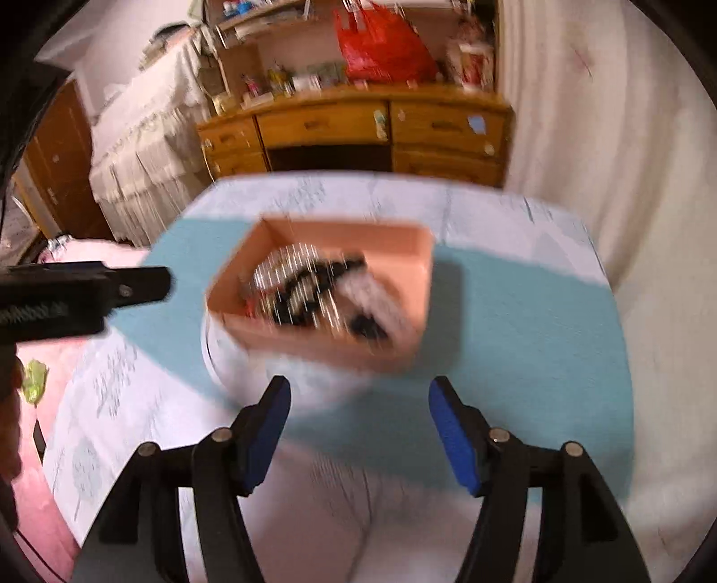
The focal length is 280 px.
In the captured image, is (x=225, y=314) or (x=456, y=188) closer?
(x=225, y=314)

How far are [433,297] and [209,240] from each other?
31.1cm

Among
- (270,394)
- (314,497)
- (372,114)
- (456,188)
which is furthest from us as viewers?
(372,114)

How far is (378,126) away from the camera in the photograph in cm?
69.1

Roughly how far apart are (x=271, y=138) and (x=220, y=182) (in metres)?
0.508

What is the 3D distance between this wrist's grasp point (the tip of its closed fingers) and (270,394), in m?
0.047

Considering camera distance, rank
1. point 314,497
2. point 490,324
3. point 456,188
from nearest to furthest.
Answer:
point 314,497, point 490,324, point 456,188

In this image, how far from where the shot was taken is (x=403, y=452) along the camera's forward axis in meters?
0.164

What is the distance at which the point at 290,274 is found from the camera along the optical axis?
22.5 centimetres

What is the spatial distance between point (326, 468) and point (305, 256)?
20.4 centimetres

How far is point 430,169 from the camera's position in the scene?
2.478ft

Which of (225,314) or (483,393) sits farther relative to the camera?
(225,314)

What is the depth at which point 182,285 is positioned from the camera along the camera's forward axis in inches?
11.48

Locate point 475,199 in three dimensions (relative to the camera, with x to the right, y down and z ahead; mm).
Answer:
(157, -148, 327)

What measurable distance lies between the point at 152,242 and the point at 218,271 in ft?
5.349

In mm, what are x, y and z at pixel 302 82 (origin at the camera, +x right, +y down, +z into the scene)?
(-229, -908, 804)

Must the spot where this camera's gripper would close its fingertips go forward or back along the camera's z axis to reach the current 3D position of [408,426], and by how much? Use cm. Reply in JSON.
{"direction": "forward", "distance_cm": 4.6}

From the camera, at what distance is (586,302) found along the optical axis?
8.31 inches

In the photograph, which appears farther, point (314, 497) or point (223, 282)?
point (223, 282)

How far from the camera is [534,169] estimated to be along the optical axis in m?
0.375

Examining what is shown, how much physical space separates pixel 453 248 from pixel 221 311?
235 mm

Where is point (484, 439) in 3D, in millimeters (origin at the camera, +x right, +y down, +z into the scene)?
(39, 41, 72)

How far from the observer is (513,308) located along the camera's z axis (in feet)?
0.723

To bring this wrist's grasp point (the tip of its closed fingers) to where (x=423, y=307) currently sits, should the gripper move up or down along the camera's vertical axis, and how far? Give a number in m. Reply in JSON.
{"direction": "up", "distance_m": 0.037}

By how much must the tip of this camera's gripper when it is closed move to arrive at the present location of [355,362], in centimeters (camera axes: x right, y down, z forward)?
(-0.4, -0.1, 5.4)

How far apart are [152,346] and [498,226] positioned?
426 millimetres

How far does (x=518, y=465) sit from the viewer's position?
58 mm
